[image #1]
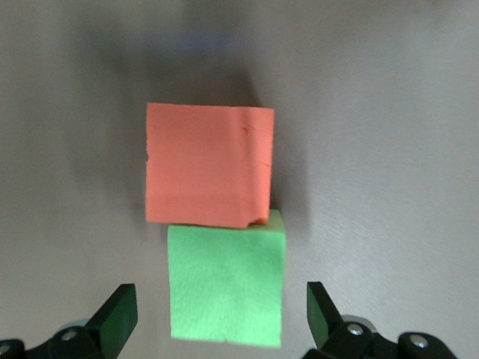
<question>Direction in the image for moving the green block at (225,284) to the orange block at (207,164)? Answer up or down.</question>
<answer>up</answer>
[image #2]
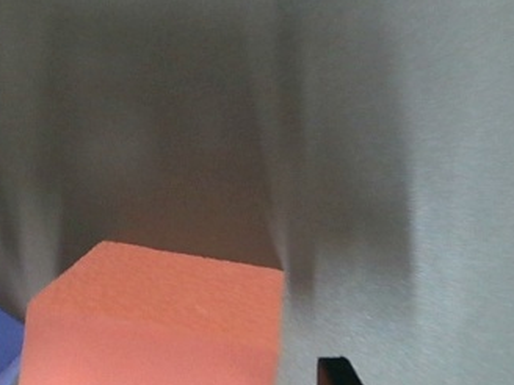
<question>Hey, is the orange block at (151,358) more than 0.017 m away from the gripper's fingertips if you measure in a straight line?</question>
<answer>Yes.</answer>
